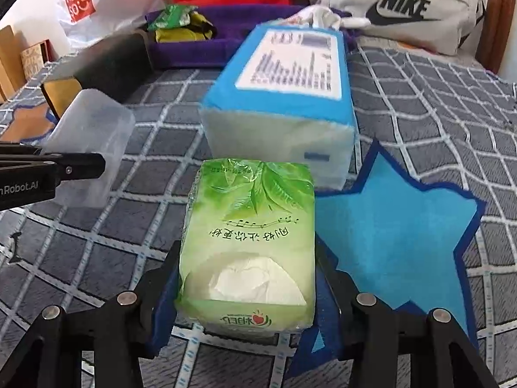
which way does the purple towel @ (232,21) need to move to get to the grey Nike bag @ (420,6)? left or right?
right
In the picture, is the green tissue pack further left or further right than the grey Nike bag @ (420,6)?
left
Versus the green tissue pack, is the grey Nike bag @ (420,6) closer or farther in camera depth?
farther
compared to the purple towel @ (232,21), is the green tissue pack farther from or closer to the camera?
closer
